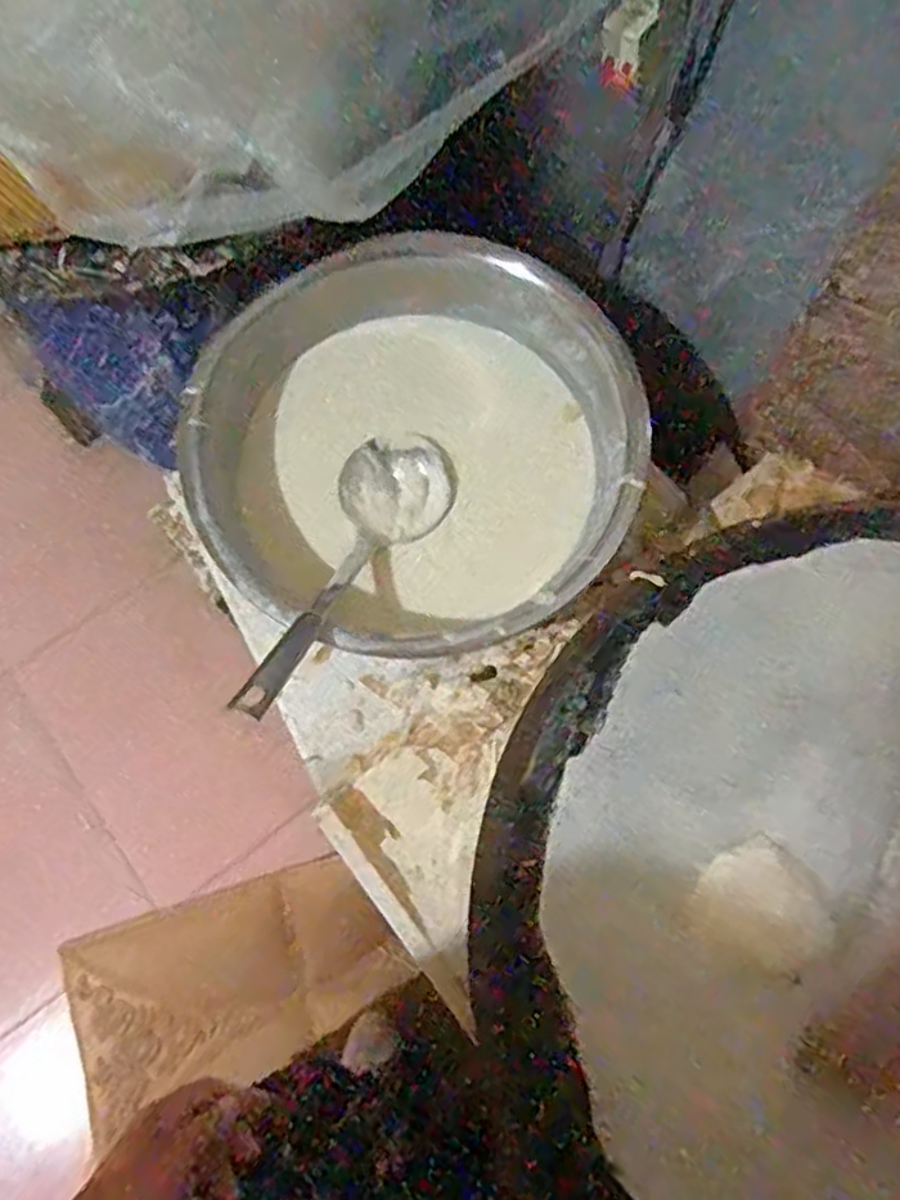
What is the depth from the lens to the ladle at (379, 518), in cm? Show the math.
Edges: (450, 463), (226, 706)
Actual size across the line of sight ≈ 28.4 cm
Size in the image = √((450 − 226)² + (706 − 463)²) = 330 px
Focal length ≈ 810 px
Depth = focal length × actual size ÷ size in the image = 810 × 28.4 ÷ 330 = 69.7 cm
